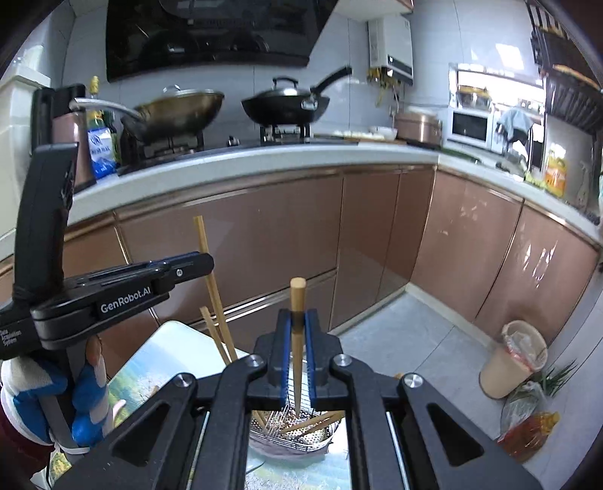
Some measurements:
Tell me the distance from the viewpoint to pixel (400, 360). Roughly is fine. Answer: 87 centimeters
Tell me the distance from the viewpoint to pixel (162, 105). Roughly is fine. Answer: 40 centimeters
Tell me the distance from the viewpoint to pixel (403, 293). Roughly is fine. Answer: 124 centimeters
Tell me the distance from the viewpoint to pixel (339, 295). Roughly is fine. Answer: 85 centimeters
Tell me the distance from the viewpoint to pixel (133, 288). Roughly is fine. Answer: 9 centimeters
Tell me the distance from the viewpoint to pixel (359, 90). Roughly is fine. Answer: 111 centimeters
